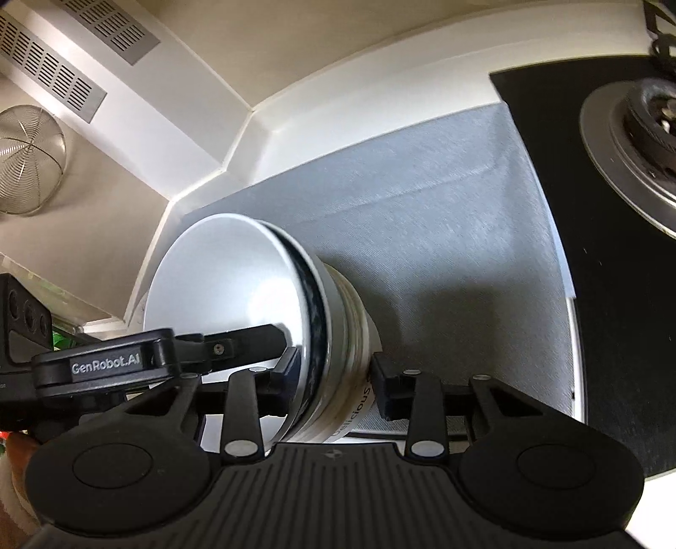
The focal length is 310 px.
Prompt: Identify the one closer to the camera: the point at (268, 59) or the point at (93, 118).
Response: the point at (93, 118)

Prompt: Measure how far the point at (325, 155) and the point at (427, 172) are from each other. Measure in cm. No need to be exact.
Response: 14 cm

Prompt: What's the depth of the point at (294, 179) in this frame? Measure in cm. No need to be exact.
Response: 38 cm

